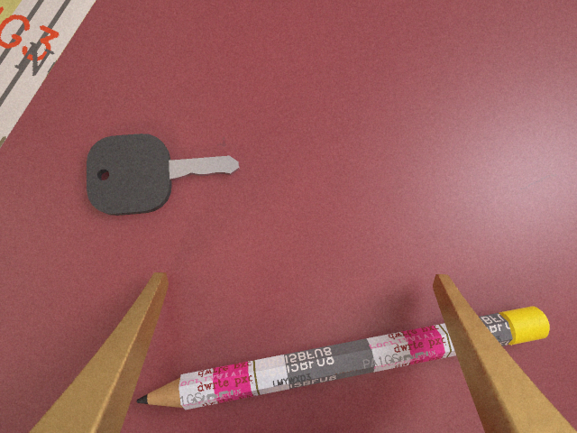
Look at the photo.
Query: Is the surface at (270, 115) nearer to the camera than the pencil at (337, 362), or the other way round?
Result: the pencil at (337, 362)
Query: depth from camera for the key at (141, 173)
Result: approximately 13.5 centimetres
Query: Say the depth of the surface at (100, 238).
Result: approximately 13.4 centimetres
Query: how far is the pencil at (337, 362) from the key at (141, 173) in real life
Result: approximately 8.9 centimetres
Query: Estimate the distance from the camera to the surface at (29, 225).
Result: approximately 13.4 centimetres
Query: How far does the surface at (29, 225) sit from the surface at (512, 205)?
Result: approximately 16.7 centimetres
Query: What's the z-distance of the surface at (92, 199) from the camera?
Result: approximately 13.3 centimetres
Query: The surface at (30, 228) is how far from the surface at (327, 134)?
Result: approximately 10.7 centimetres
